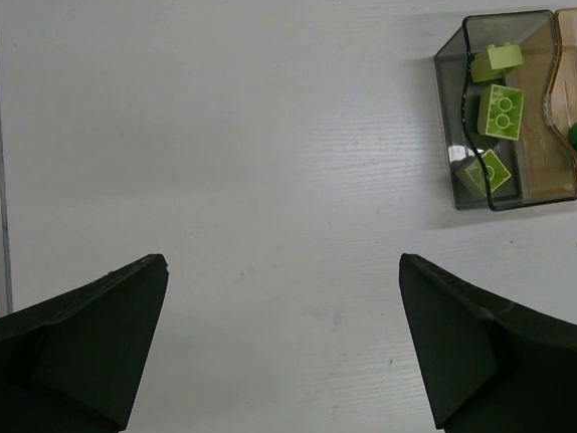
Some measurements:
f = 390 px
Is the spot at (40, 369) nearer the camera than the spot at (254, 188), or is it the reverse? Use a full sentence. -> Measured from the camera, the closer of the spot at (40, 369) and the spot at (254, 188) is the spot at (40, 369).
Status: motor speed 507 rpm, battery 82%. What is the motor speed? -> The motor speed is 507 rpm.
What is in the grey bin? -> Light green toy bricks are in the grey bin.
Depth of the spot at (368, 163) from the viewer? Use a full sentence. -> Measured from the camera, the spot at (368, 163) is 0.367 m away.
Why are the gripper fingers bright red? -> The gripper fingers aren't red; they are black.
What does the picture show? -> A mostly empty pale surface with a grey see-through bin of light green bricks beside an amber bin at the upper right, and two dark gripper fingers at the bottom.
